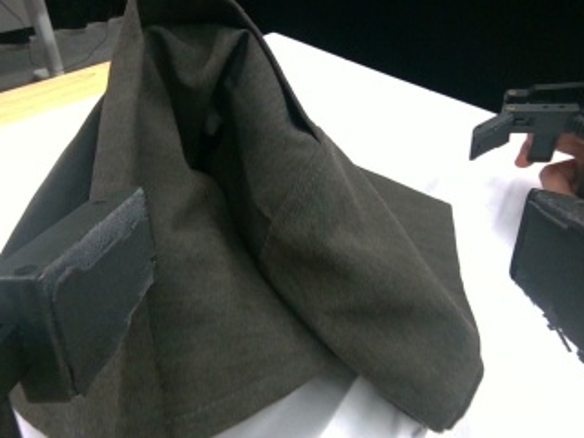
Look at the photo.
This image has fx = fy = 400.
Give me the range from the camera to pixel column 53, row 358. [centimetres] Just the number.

6.2

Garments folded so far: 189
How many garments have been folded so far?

189 garments

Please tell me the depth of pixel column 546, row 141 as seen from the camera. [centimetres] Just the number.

29.9

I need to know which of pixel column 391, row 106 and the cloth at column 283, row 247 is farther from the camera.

pixel column 391, row 106

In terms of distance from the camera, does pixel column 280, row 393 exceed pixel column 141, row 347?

yep

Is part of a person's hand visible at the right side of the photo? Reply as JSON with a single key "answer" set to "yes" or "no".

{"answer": "yes"}

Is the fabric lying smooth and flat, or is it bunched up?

Bunched up

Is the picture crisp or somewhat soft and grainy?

Somewhat soft and grainy

